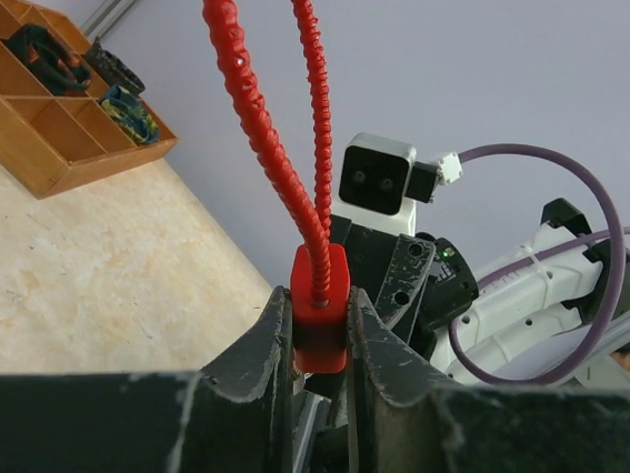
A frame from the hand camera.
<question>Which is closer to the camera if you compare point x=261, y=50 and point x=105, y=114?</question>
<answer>Point x=105, y=114.</answer>
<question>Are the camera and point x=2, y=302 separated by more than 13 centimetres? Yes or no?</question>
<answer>Yes.</answer>
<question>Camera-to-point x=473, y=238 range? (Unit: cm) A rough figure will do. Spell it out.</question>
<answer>Seventy-seven centimetres.</answer>
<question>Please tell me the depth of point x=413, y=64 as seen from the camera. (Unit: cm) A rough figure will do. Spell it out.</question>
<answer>Seventy-four centimetres.</answer>
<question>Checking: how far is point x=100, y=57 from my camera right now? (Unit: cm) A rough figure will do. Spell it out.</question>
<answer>Sixty-four centimetres.</answer>
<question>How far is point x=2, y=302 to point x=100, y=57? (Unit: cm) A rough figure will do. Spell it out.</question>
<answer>Forty-five centimetres.</answer>
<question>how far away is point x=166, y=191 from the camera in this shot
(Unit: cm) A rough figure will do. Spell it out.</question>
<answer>Sixty-nine centimetres.</answer>
